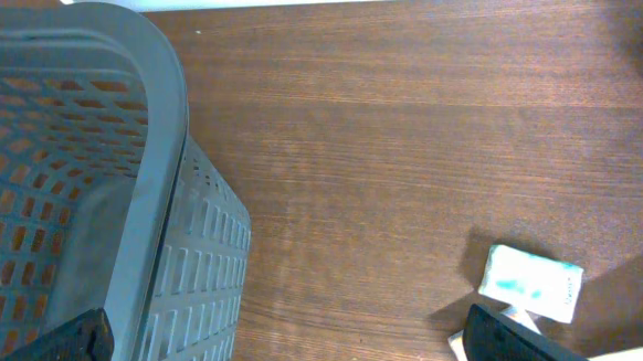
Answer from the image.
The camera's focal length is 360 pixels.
The gap from the gripper tips to the grey basket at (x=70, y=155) is around 14.9 inches.
